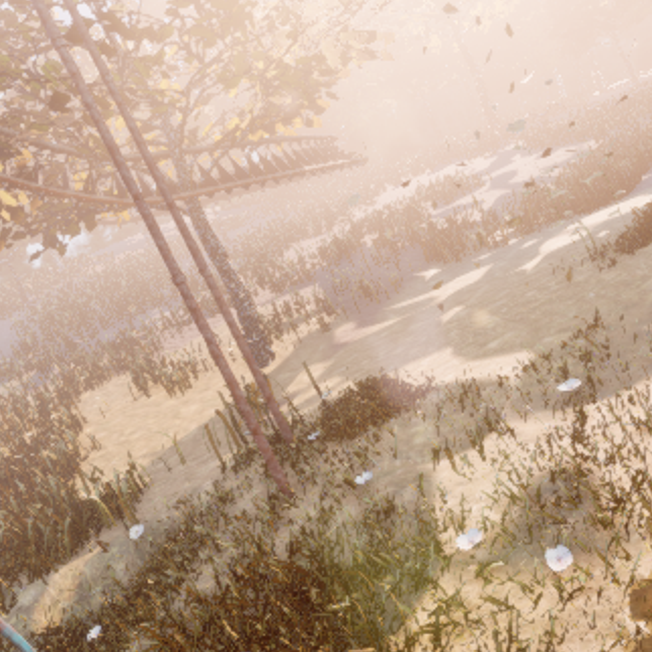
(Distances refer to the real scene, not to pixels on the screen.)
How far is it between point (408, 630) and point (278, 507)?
4.20 m

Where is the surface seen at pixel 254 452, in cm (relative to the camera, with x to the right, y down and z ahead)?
(-132, 237, 1353)

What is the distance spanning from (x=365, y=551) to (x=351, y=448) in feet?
11.3

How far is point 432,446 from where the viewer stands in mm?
9969

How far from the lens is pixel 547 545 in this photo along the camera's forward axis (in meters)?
6.77

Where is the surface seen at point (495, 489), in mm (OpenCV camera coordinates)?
(2103, 1936, 8122)

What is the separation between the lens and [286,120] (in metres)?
23.7

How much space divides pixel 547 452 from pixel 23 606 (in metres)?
9.70

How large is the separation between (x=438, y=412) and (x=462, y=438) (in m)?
0.99

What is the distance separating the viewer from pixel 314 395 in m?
17.3

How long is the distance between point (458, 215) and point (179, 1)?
59.7ft

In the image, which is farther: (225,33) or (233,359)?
(233,359)

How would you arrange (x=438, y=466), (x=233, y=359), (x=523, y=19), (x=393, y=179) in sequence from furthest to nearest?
(x=523, y=19)
(x=393, y=179)
(x=233, y=359)
(x=438, y=466)

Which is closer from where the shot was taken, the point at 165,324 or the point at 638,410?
the point at 638,410

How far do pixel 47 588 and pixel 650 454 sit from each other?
10.9 metres

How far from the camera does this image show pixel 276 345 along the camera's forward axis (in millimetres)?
24942

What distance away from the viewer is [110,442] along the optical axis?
905 inches

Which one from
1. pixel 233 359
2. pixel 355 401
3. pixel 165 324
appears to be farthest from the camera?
pixel 165 324

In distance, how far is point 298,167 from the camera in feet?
94.2

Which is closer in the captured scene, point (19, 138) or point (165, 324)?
point (19, 138)

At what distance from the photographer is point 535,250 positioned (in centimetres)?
2024

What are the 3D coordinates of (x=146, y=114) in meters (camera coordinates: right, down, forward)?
(-16.92, -20.49, 61.86)

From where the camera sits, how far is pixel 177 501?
13503mm
